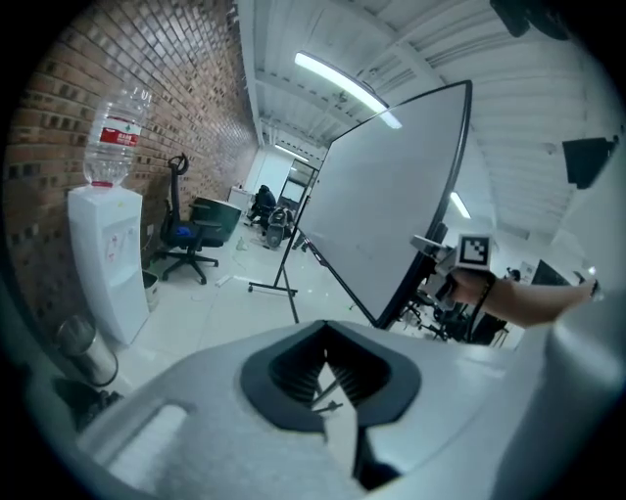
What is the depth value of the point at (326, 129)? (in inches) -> 102.5
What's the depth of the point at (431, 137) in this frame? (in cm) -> 31.6
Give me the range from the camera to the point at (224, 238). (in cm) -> 208.5
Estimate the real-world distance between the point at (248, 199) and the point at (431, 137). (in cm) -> 379.4
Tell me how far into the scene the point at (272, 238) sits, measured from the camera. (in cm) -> 275.0
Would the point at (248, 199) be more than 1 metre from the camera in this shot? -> Yes.
